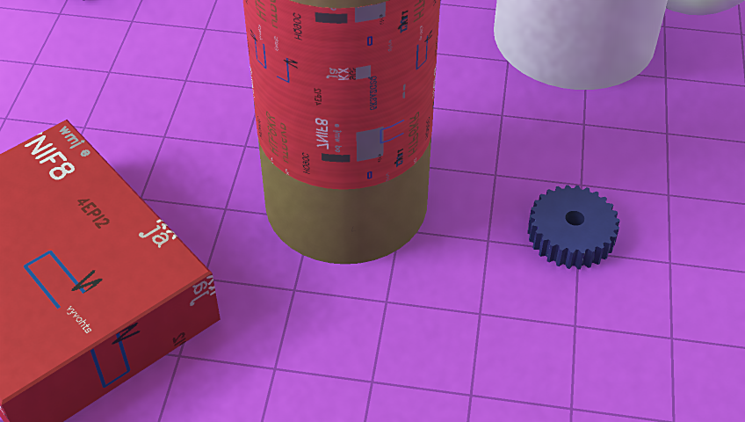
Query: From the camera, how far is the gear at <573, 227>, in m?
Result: 0.393 m
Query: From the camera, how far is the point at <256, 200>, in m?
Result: 0.413 m
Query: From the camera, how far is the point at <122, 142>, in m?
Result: 0.431 m
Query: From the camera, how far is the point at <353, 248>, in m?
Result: 0.387 m
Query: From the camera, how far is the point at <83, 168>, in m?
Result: 0.385 m
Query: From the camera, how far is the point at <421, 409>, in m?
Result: 0.356 m
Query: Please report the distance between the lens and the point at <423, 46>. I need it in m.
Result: 0.333 m
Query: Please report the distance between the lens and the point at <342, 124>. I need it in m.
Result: 0.340 m
